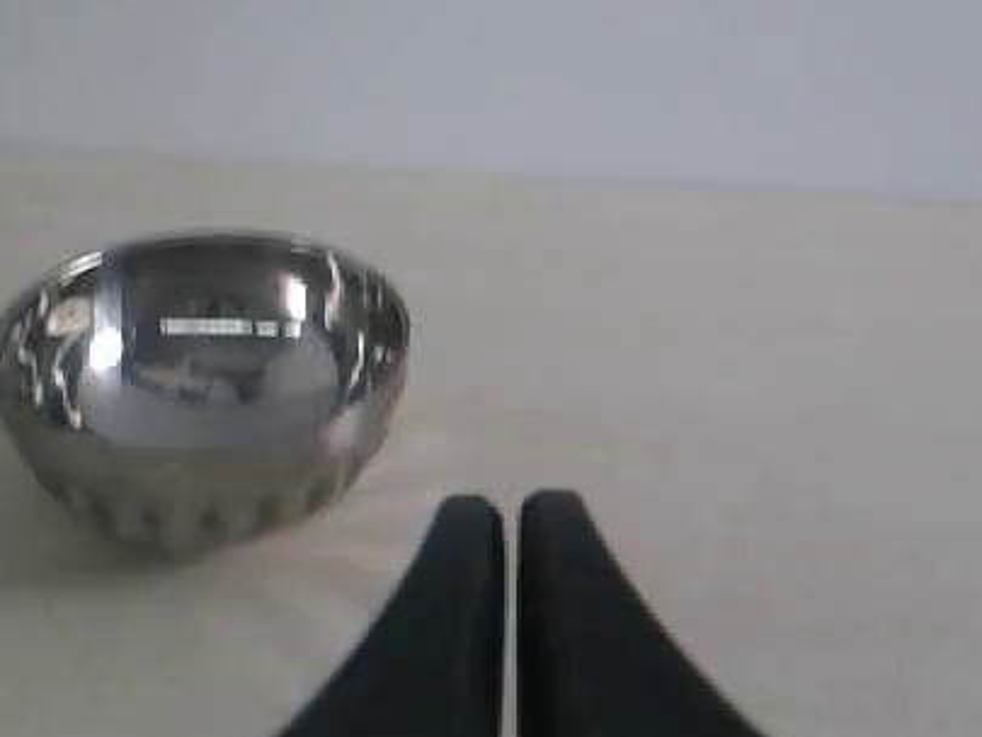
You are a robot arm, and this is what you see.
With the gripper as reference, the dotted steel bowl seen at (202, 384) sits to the left.
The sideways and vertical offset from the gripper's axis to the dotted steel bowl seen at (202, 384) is 11.7 centimeters left and 13.2 centimeters down.
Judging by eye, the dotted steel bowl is 45.7 centimeters from the camera.
